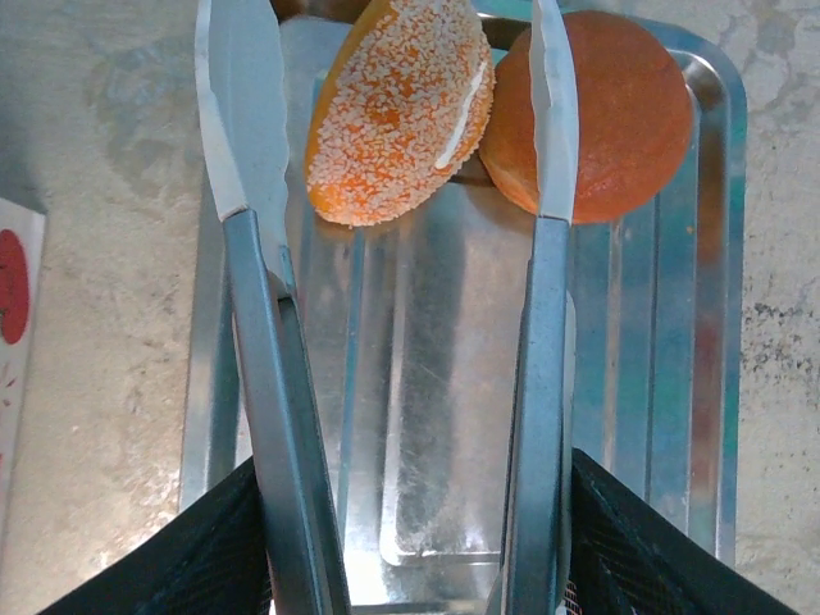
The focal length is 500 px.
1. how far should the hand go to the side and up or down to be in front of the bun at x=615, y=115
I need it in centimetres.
right: 7.9 cm, up: 4.7 cm
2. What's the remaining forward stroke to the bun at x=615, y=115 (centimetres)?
roughly 14.5 cm
